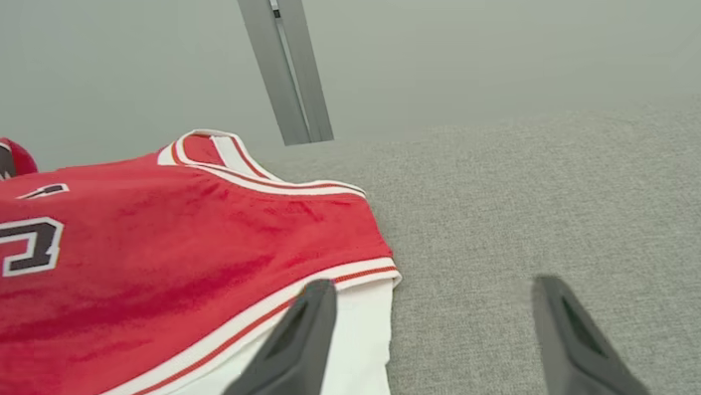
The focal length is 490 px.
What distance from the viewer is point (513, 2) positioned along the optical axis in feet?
2.04

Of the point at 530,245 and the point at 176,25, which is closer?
the point at 530,245

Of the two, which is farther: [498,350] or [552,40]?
[552,40]

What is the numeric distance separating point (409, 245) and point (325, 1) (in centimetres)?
47.5

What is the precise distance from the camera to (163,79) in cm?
72.4

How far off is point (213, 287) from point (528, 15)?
0.56 m

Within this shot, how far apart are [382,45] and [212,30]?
0.718 ft

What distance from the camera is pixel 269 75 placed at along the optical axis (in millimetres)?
707

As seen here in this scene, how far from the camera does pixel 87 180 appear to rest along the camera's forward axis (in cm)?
25.4

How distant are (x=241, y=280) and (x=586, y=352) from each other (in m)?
0.19

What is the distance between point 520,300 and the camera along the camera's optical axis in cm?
21.5

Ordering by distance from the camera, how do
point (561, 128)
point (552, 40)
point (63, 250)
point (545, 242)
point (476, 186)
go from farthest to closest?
1. point (552, 40)
2. point (561, 128)
3. point (476, 186)
4. point (545, 242)
5. point (63, 250)

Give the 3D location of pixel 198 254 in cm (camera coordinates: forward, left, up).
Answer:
(24.3, 7.2, -2.8)

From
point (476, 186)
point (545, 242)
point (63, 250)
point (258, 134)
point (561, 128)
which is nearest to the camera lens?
point (63, 250)

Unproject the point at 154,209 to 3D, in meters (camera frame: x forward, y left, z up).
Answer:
(0.247, 0.092, -0.007)

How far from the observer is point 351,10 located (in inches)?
25.70

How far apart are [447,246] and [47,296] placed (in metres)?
0.19

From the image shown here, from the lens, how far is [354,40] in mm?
672

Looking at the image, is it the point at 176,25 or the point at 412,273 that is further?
the point at 176,25

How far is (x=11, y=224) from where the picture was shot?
221 millimetres

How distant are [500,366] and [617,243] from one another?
0.333 feet

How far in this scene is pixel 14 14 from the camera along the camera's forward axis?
0.70m

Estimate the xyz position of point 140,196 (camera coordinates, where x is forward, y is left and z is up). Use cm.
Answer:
(24.5, 9.7, -0.1)
